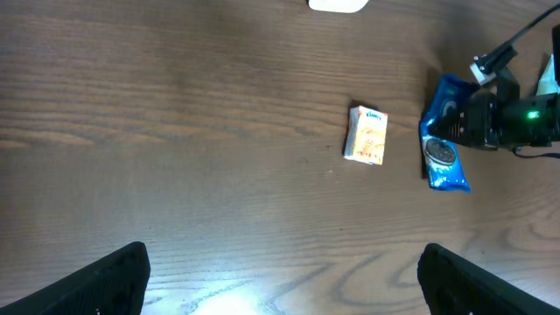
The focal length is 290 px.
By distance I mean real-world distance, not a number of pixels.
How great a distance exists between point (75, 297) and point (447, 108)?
0.500 meters

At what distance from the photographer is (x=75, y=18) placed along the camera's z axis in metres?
0.319

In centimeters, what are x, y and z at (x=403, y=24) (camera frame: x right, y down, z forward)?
(20.1, -22.1, 46.8)

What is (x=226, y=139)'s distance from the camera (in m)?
0.363

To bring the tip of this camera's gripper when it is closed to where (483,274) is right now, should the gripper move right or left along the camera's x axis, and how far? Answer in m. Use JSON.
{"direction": "right", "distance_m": 0.052}

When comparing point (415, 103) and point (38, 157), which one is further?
point (415, 103)

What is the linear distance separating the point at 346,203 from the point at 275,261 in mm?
129

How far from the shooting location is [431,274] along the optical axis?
0.089m

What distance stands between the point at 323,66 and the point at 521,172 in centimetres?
44.4

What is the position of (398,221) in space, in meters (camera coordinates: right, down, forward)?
(0.180, 0.098, 0.438)

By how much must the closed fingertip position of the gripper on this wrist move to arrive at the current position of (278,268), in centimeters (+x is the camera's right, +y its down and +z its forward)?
(-0.4, 11.1, 27.9)

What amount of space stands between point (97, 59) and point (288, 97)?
0.765ft

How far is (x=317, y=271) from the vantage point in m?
0.391

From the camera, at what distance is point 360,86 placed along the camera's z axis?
1.419 feet

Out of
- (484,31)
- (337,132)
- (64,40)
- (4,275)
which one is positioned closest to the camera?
(4,275)

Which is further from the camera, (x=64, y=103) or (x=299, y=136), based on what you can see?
(x=299, y=136)

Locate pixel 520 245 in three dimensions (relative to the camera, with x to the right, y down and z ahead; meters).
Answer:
(0.439, 0.161, 0.519)

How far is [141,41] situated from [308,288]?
0.381 m

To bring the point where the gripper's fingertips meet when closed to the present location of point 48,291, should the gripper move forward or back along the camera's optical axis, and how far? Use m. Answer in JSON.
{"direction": "back", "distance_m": 0.032}

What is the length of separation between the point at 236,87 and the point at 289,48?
0.317 ft

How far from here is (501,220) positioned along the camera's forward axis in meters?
0.509

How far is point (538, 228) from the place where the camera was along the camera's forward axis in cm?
53.8

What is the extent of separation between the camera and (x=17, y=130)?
0.295m

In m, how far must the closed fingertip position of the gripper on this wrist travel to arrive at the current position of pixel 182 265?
0.285

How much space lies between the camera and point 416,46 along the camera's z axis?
0.473m

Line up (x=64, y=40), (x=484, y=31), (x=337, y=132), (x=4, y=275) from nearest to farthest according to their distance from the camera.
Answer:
1. (x=4, y=275)
2. (x=64, y=40)
3. (x=337, y=132)
4. (x=484, y=31)

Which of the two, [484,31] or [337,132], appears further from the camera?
[484,31]
